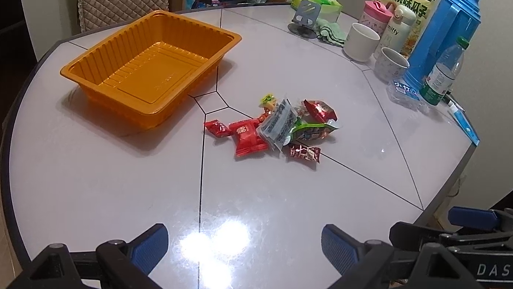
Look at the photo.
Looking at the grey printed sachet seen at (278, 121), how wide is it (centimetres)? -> 4.8 centimeters
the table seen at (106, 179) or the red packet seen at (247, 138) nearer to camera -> the table
